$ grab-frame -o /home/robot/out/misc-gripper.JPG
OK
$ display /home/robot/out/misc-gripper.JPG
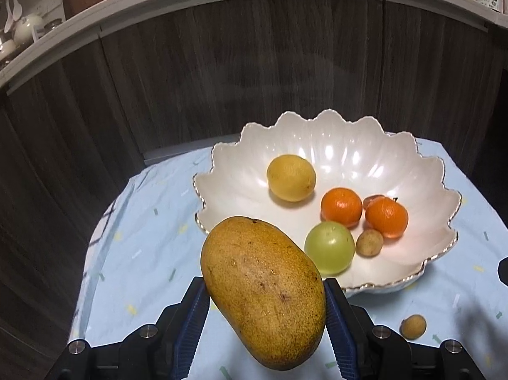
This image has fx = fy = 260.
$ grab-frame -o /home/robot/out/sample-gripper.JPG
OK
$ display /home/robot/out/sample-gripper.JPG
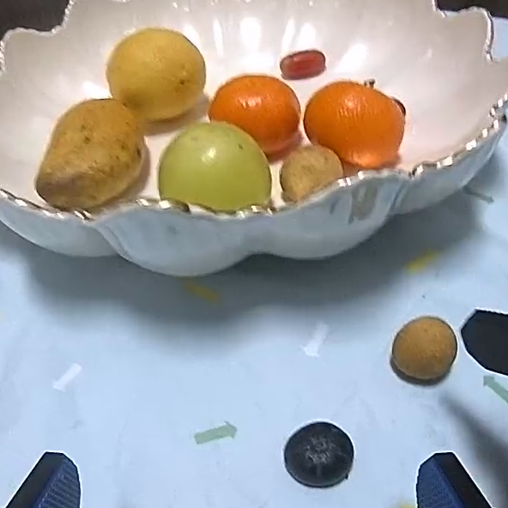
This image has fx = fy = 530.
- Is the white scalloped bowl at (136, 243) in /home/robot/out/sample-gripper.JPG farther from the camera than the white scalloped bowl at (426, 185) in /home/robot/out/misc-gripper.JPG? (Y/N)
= N.
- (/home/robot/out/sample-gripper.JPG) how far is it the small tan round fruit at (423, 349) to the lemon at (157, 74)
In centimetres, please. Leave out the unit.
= 19.0
